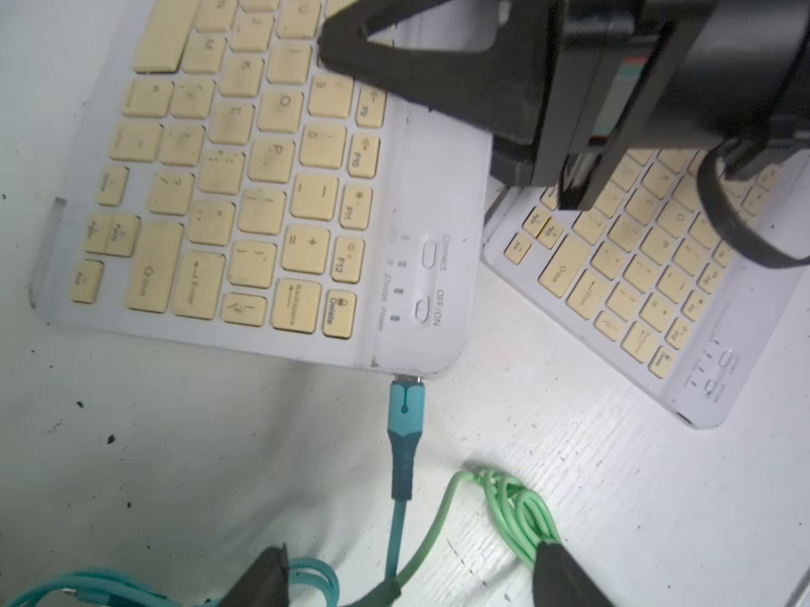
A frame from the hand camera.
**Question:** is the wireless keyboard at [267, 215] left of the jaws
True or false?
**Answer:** true

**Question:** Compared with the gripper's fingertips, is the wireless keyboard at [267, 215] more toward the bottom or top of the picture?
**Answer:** The wireless keyboard at [267, 215] is closer to the top edge than the gripper's fingertips.

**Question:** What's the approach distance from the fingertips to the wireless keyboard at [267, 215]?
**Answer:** I'd say 3.4 inches.

